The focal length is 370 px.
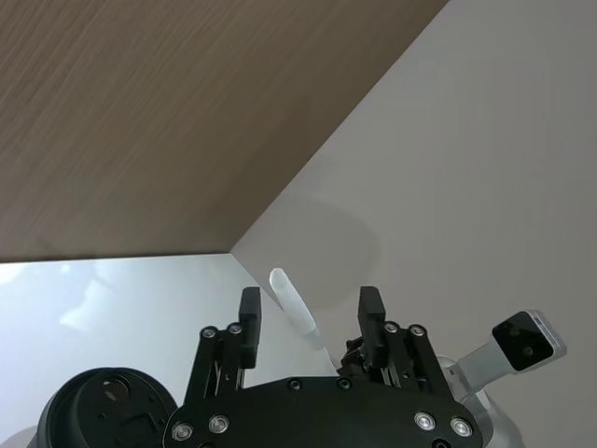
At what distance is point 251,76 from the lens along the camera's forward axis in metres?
0.450

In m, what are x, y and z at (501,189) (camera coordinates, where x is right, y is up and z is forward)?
(0.352, 0.062, 0.630)

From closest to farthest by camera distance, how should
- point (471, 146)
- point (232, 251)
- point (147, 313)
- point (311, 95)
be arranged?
point (147, 313) → point (311, 95) → point (471, 146) → point (232, 251)

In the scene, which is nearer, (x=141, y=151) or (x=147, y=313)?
(x=141, y=151)

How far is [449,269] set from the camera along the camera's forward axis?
26.42 inches

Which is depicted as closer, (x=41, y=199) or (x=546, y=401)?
(x=41, y=199)

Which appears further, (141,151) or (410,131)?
(410,131)

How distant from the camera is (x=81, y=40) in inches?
11.00

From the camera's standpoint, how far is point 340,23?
19.49 inches

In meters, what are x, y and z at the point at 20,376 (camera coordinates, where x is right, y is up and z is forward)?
(-0.234, -0.127, 0.307)

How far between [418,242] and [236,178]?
356 mm

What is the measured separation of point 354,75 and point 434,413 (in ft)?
2.015

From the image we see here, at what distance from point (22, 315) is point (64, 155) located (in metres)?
0.161

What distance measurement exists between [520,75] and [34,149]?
0.695m

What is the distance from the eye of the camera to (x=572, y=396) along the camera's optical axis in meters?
0.599

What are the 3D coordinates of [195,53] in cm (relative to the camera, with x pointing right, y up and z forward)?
(-10.2, 17.2, 36.5)

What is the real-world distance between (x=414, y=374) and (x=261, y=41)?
0.394 metres

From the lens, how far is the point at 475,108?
640mm

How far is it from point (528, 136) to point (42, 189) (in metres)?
0.694

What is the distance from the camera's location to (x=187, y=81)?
1.263 ft

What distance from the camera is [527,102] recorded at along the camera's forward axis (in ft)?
1.988

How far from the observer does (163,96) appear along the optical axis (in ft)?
1.240

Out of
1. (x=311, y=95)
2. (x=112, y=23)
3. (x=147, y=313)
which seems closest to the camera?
(x=112, y=23)
